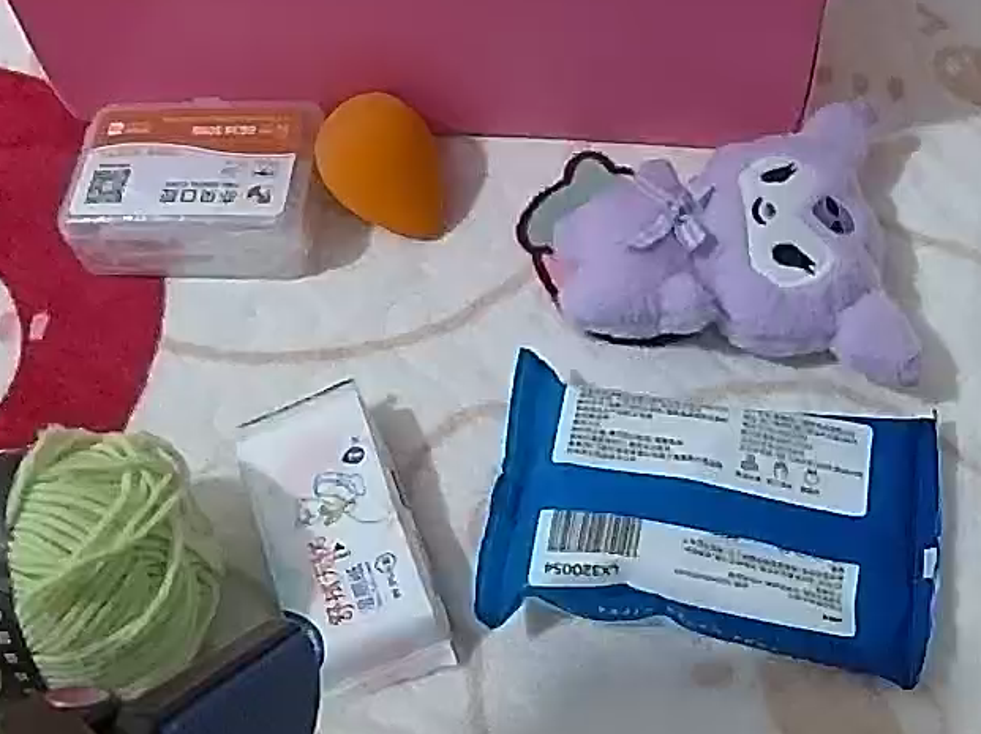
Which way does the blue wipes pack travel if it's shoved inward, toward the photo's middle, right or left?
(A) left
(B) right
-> A
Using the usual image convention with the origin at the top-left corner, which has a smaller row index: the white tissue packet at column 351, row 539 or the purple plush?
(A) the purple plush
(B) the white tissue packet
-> A
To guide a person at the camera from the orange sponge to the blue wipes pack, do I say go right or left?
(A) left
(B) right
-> B
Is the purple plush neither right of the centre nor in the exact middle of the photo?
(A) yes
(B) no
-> B
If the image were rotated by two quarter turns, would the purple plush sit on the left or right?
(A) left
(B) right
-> A
